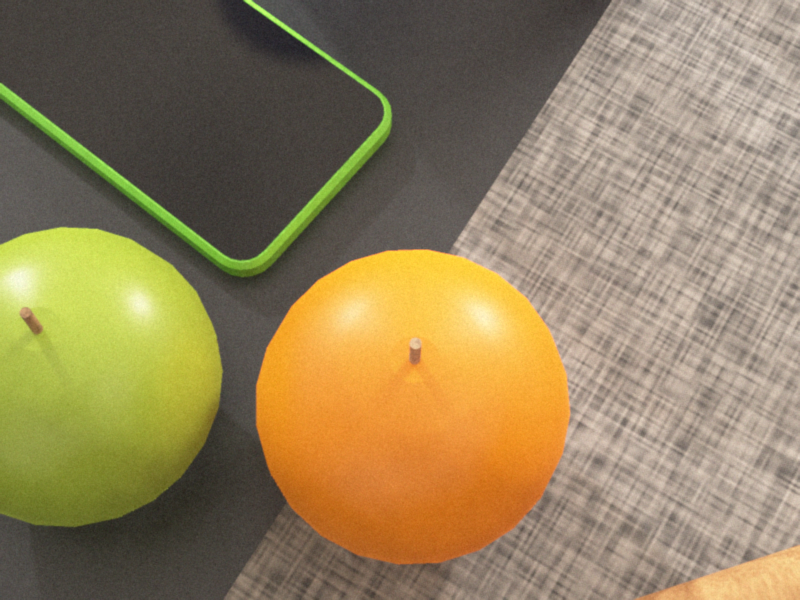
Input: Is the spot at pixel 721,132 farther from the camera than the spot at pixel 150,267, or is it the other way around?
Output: The spot at pixel 721,132
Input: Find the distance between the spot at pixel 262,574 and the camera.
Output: 33.2 centimetres
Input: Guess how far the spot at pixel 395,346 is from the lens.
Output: 28.2 centimetres
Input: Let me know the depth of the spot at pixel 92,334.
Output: 28.7 centimetres
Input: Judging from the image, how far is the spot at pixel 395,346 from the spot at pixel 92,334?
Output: 6.7 centimetres
